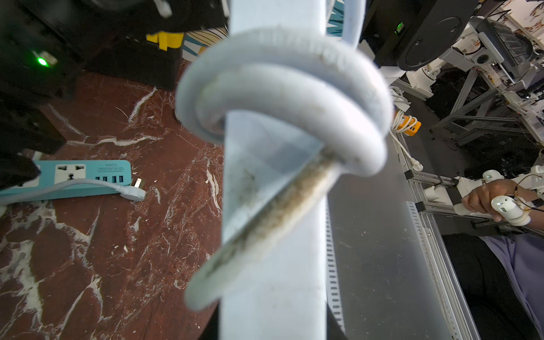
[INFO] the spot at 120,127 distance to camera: 41.2 centimeters.
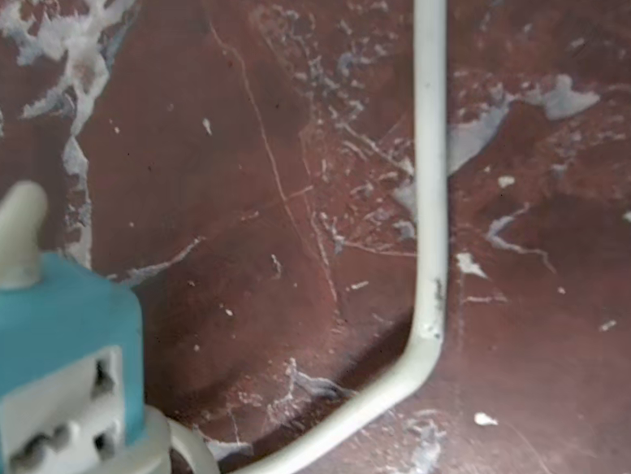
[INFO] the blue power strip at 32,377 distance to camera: 11.0 centimeters.
